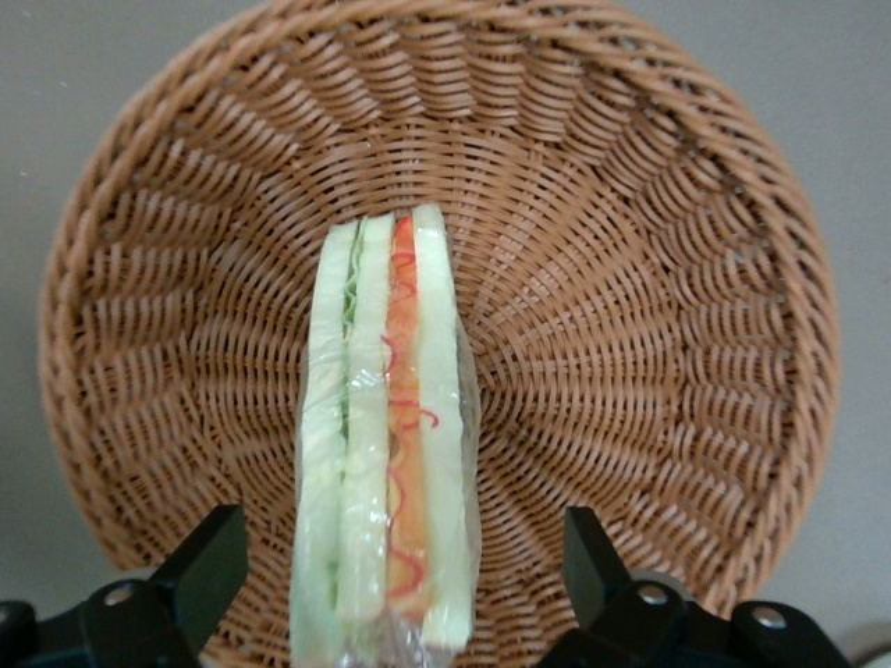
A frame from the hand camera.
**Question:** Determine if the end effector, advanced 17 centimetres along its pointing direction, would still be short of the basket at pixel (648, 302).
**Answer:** no

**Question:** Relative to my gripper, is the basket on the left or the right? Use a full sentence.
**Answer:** To line up with the basket, the gripper must shift right.

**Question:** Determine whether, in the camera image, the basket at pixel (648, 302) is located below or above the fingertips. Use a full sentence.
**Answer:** In the camera image, the basket at pixel (648, 302) is above the fingertips.

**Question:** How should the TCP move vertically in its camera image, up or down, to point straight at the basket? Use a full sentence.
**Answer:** To point right at the basket, the image-frame shift for the gripper is up.

